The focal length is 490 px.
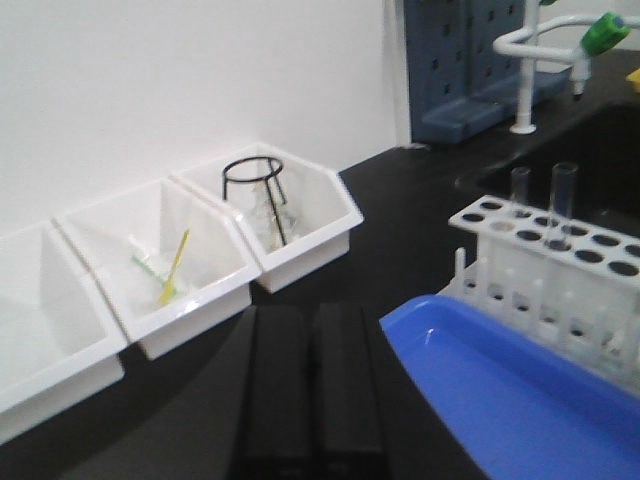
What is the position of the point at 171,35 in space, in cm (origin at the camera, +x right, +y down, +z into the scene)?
(-17.6, -23.8, 63.7)

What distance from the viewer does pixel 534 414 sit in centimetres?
41.6

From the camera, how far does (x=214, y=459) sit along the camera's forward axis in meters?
0.07

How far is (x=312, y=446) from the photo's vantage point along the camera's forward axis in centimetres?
7.5

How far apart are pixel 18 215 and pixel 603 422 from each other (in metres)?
0.64

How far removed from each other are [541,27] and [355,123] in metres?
0.36

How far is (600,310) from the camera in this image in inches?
16.87

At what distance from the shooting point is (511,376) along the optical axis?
0.45 m

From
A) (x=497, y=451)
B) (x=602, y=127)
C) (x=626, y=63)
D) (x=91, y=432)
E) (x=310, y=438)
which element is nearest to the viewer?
(x=310, y=438)

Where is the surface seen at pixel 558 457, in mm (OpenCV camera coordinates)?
(192, 183, 381)

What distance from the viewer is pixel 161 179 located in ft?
2.24

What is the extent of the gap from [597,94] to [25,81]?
1.07 meters

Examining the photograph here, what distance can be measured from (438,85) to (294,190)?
0.42m

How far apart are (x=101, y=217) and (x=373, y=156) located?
50.7cm

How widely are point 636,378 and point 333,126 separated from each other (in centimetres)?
57.9

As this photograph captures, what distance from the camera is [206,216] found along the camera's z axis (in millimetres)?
588

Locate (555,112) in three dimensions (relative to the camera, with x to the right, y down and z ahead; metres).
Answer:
(0.501, -0.218, 1.003)

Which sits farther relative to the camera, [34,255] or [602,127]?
[602,127]

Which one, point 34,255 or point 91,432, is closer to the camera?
point 91,432

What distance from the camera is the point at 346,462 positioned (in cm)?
7.2

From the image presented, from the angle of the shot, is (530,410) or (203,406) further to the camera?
(530,410)

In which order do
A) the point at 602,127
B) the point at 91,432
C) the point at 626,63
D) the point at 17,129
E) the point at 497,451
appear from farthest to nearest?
the point at 626,63, the point at 602,127, the point at 17,129, the point at 91,432, the point at 497,451

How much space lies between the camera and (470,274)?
1.841 feet
